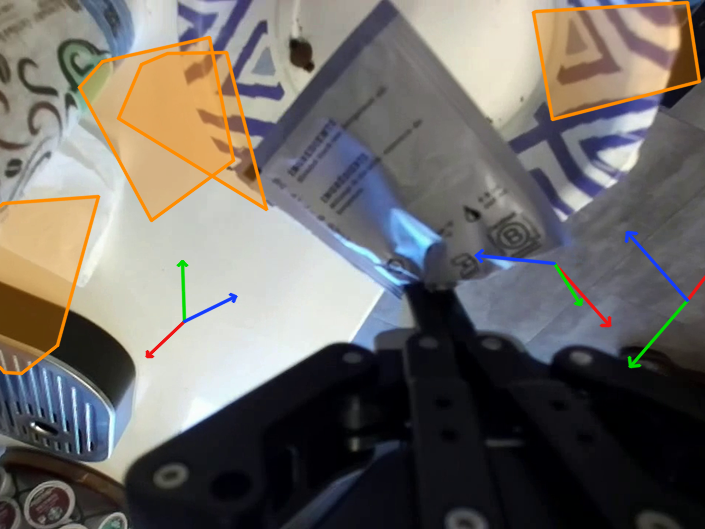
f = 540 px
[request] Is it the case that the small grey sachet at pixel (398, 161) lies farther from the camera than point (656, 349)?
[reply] Nope
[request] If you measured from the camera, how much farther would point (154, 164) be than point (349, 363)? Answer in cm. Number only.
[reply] 14.4
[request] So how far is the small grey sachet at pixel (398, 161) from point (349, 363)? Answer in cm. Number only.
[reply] 5.7
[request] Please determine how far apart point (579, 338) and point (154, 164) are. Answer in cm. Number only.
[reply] 149.4
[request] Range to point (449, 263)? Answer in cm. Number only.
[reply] 15.8
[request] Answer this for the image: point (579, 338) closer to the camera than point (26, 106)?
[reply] Nope
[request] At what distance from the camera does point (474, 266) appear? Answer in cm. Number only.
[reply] 15.8
